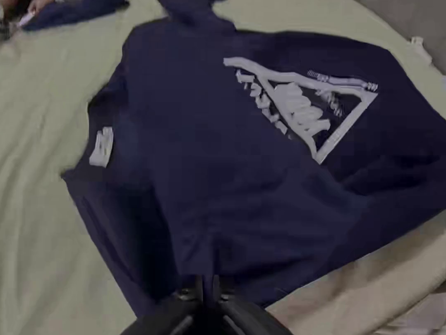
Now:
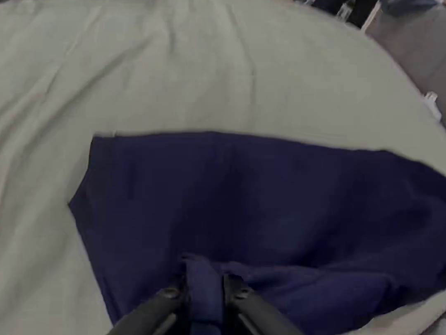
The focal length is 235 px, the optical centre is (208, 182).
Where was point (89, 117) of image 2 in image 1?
[84, 140]
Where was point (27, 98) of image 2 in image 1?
[27, 137]
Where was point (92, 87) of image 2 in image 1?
[82, 113]
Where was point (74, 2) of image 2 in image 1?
[49, 38]
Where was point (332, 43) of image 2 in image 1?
[305, 11]
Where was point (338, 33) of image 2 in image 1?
out of view
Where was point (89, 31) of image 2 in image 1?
[69, 62]
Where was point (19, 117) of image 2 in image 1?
[23, 156]
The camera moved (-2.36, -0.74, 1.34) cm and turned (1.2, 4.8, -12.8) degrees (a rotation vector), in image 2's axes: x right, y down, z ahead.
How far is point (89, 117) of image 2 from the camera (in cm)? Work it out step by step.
Same point in image 1: (84, 140)
Lens distortion: too large to triangulate
Estimated depth ≈ 21.6 cm
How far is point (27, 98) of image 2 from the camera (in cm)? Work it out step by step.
Same point in image 1: (27, 137)
Lens distortion: too large to triangulate
Estimated depth ≈ 21.2 cm
